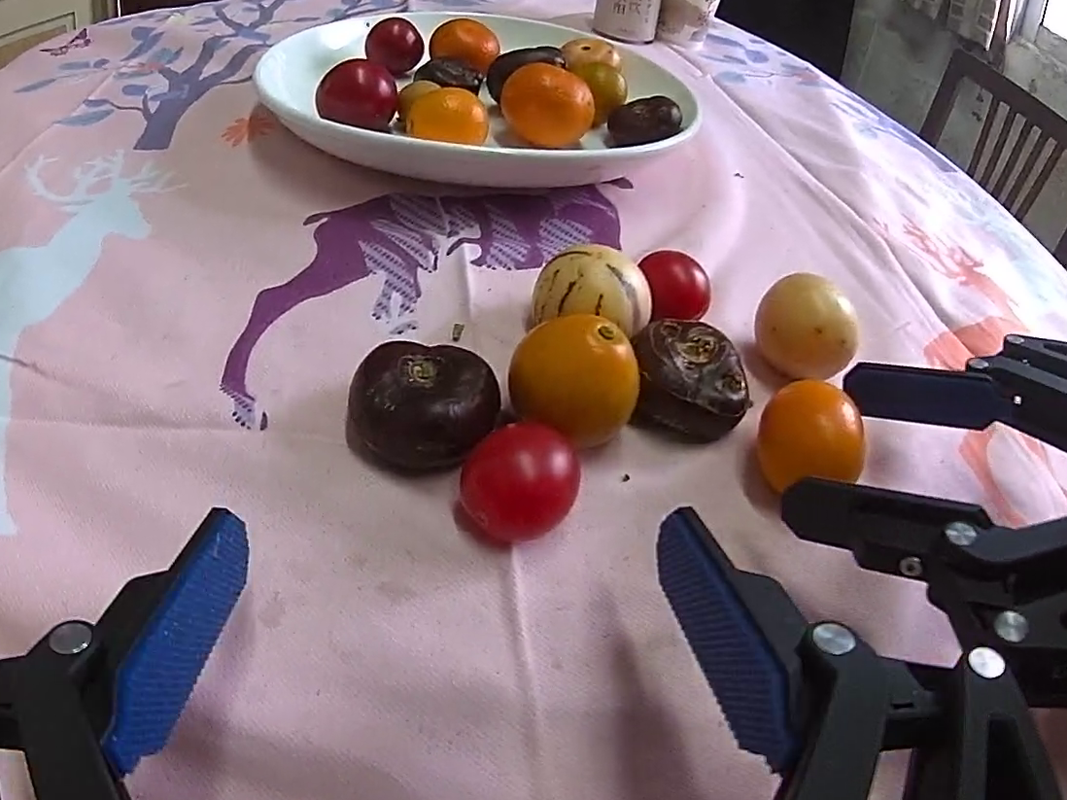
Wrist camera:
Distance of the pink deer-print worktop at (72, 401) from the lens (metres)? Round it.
0.17 metres.
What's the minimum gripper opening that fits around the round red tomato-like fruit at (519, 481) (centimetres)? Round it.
3 centimetres.
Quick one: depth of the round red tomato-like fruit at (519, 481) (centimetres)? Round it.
14 centimetres.
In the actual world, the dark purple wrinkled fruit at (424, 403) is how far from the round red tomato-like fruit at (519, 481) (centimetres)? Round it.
3 centimetres.
